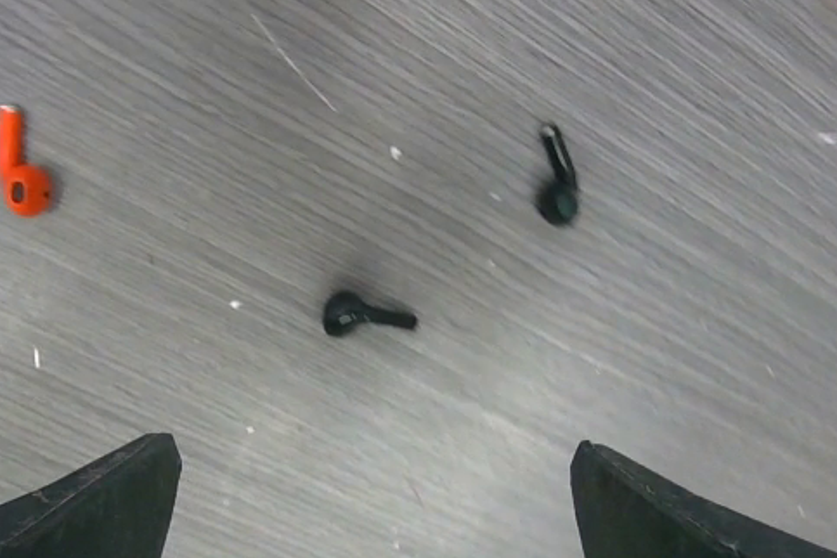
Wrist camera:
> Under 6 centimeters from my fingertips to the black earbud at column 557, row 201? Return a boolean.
False
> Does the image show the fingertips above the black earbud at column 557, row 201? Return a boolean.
False
